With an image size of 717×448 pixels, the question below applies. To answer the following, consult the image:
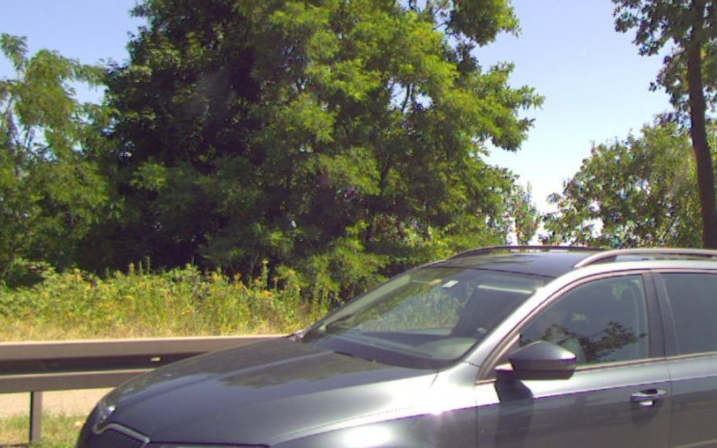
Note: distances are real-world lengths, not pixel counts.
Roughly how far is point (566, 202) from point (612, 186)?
1.92m

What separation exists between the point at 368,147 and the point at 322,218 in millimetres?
2194

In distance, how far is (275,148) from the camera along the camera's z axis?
18.8m

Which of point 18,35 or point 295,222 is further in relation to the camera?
point 18,35

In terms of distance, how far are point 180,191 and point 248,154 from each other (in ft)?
14.1

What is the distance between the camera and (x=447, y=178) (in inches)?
852

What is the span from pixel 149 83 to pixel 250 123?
2.64 m

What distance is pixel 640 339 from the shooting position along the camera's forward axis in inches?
150

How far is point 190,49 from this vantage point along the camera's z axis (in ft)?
71.3

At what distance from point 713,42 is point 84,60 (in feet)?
53.8

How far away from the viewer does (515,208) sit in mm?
44992

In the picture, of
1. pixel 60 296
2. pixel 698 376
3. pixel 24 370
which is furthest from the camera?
pixel 60 296

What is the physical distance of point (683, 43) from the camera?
10148 millimetres

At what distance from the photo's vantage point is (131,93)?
839 inches

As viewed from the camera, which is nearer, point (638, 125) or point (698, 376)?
point (698, 376)

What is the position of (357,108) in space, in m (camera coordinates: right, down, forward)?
(0.00, -2.59, 20.39)

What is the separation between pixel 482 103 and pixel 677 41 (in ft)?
35.4

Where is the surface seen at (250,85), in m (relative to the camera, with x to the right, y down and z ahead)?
(-2.78, -3.45, 22.54)

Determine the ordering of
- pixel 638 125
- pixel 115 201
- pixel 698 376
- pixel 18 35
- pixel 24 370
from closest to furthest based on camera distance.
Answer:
pixel 698 376 → pixel 24 370 → pixel 115 201 → pixel 18 35 → pixel 638 125

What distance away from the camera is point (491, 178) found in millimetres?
24015

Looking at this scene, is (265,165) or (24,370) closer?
(24,370)

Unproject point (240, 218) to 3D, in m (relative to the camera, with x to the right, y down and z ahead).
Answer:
(-2.79, -0.13, 20.73)

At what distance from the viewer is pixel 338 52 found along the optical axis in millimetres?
20273
